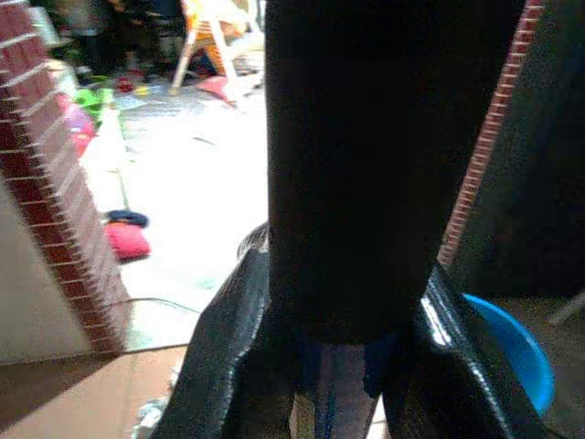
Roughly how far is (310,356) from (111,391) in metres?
0.954

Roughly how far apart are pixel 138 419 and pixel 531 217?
3.267ft

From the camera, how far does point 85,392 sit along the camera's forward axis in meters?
0.835

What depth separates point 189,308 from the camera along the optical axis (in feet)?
3.345

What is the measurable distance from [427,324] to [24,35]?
0.752 m

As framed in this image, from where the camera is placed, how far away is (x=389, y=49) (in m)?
0.047

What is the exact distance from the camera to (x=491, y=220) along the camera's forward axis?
0.884 m

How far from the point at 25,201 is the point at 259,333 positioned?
2.394 ft

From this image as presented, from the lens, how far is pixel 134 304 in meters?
1.030

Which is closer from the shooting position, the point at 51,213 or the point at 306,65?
the point at 306,65

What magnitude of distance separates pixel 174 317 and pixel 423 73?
1.047m

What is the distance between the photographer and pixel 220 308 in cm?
6.4

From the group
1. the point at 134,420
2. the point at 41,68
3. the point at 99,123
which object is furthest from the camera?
the point at 99,123

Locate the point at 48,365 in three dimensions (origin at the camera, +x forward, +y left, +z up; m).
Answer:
(0.887, 0.582, -0.366)

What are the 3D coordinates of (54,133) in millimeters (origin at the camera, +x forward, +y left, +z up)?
(656, 420, 137)

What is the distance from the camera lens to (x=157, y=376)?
0.864m

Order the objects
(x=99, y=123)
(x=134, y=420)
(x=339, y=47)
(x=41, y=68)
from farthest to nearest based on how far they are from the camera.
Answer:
(x=99, y=123) → (x=134, y=420) → (x=41, y=68) → (x=339, y=47)

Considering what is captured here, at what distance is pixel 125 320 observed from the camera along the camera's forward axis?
37.13 inches

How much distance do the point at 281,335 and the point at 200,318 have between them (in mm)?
15

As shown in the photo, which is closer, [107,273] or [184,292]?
[107,273]

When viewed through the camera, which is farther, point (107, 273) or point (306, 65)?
point (107, 273)

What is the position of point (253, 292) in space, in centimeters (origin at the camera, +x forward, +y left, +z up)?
(6.3, 0.7, -1.4)

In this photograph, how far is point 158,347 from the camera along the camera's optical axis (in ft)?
3.028
